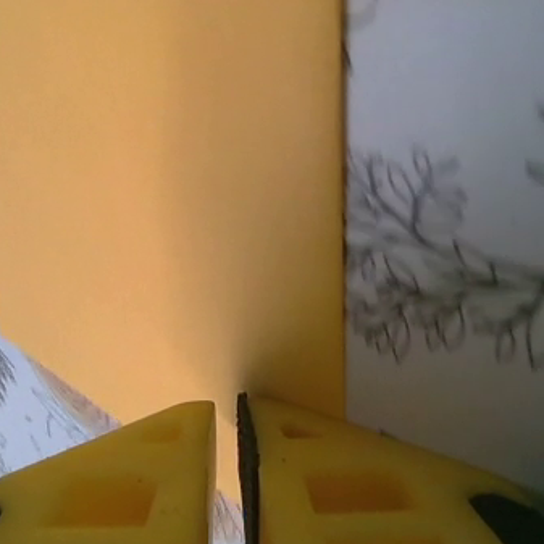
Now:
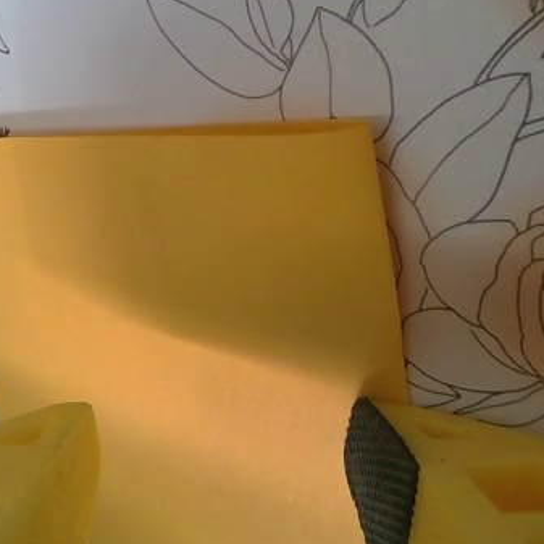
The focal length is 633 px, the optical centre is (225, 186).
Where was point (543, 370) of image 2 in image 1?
moved
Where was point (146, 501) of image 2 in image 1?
out of view
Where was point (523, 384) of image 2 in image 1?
moved
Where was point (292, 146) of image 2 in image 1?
moved
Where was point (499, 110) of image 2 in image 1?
moved
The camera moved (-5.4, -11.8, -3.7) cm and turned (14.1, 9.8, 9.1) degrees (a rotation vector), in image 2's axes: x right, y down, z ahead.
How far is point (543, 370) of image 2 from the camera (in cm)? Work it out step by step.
Match in image 1: it moved, so can't triangulate
Estimated depth ~ 7.7 cm
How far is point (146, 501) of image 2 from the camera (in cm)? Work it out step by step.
Match in image 1: out of view, so can't triangulate
Estimated depth ~ 12.5 cm
